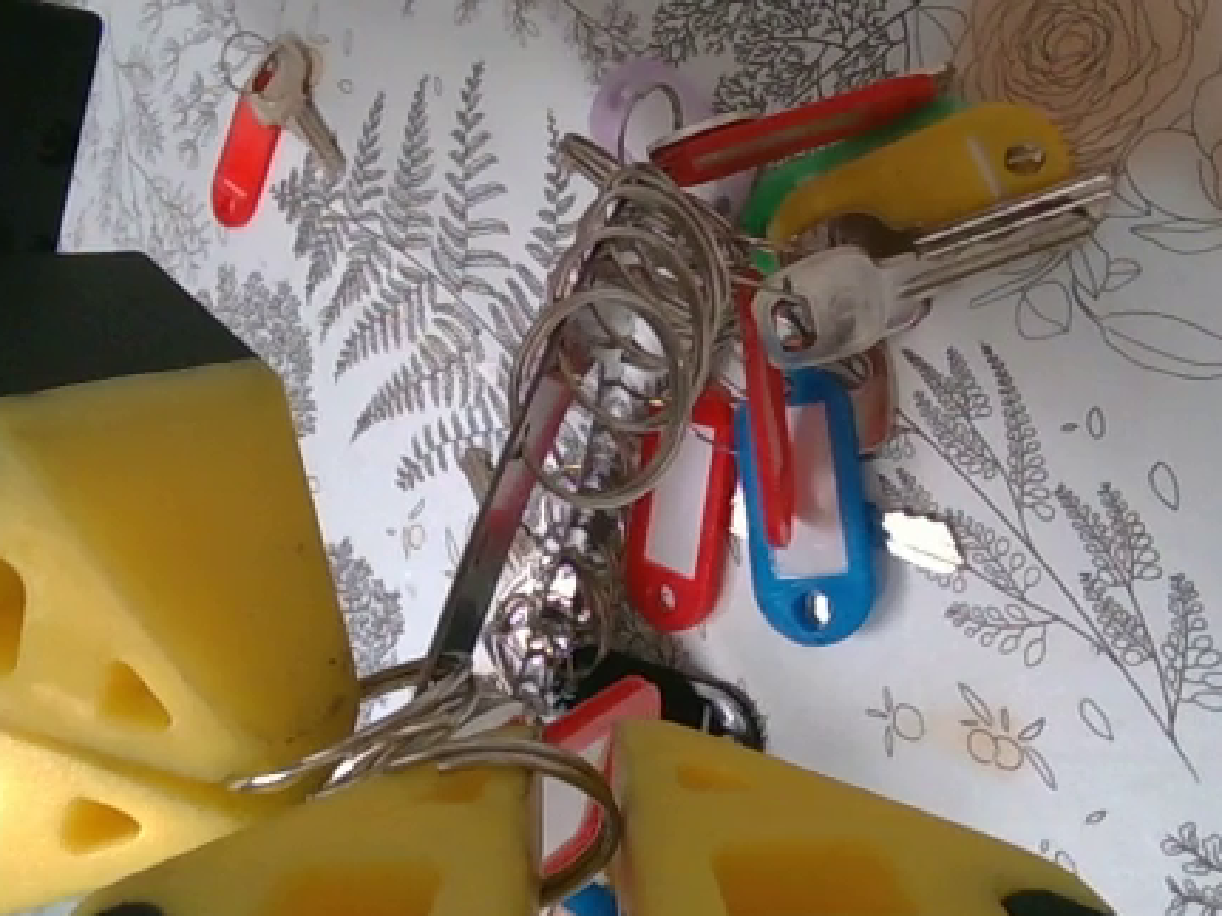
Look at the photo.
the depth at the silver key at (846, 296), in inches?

6.5 in

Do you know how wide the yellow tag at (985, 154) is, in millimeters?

14 mm

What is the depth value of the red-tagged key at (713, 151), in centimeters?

18.3 cm

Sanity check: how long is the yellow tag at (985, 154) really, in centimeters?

4.6 cm

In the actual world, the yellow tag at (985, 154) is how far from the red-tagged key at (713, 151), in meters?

0.042 m

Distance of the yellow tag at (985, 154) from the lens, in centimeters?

16.7 cm

